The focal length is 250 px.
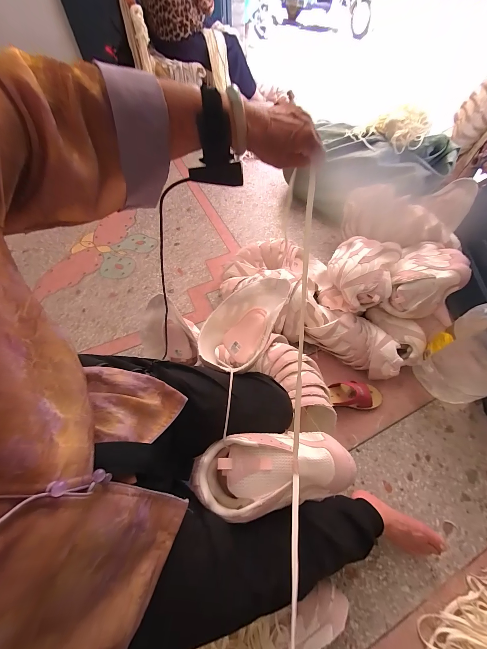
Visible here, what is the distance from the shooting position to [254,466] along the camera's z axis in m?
0.381

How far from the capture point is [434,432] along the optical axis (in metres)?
0.760

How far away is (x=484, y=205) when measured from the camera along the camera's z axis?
91.4 cm

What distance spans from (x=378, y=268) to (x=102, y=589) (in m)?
0.864

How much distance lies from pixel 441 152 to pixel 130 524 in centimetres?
156.6

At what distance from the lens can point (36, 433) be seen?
17.2 cm

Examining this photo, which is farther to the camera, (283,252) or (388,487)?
(283,252)

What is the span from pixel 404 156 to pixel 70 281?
1.491 meters

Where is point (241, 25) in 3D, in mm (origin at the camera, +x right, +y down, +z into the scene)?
(-12, -2264, 1904)

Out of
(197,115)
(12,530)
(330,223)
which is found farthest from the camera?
(330,223)

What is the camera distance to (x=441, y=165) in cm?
108.5

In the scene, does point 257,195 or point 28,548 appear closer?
point 28,548

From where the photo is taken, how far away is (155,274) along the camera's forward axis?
1.068 m

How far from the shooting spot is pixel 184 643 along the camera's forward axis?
1.044ft

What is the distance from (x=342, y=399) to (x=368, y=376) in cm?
11.7

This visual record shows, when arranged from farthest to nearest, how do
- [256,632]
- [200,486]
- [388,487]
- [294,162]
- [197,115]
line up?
[388,487] → [256,632] → [200,486] → [294,162] → [197,115]

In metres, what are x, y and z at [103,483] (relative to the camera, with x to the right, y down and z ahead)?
(-0.139, 0.159, 0.251)

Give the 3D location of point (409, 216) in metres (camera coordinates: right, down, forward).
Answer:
(0.579, -0.377, 0.877)

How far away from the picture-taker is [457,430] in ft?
2.501

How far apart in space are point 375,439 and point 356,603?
0.367 metres

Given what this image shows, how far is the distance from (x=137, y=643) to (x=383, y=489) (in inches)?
25.37

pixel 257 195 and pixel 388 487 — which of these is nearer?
pixel 388 487

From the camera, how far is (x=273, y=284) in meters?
0.539
